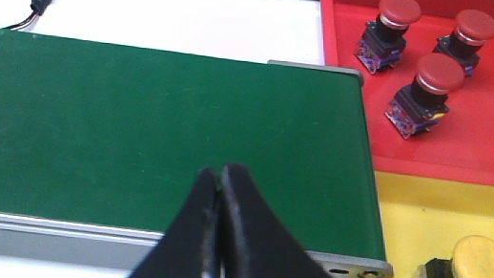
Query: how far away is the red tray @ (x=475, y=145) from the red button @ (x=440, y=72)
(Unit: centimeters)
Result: 9.8 centimeters
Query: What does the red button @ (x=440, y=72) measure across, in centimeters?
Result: 3.5 centimeters
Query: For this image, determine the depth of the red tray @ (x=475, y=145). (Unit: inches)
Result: 16.8 inches
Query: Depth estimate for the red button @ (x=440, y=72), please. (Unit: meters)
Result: 0.378 meters
